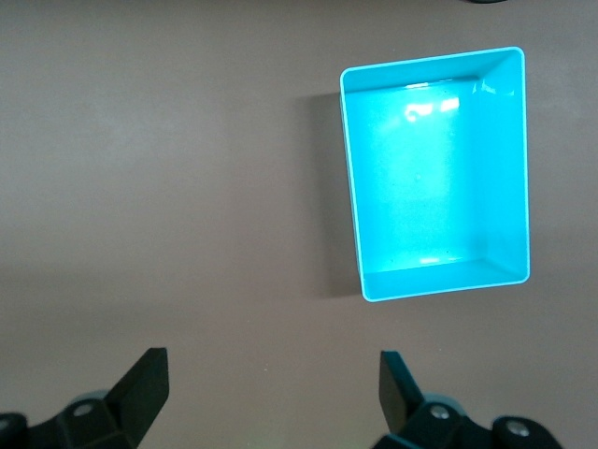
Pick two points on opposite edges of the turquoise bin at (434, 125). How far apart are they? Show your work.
Real size ≈ 32.2 cm
Opposite edges: (430, 58), (454, 290)
Apparent size = √((454 − 430)² + (290 − 58)²) = 233 px
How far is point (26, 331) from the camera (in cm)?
63.2
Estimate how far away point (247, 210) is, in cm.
59.8
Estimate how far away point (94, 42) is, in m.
0.556
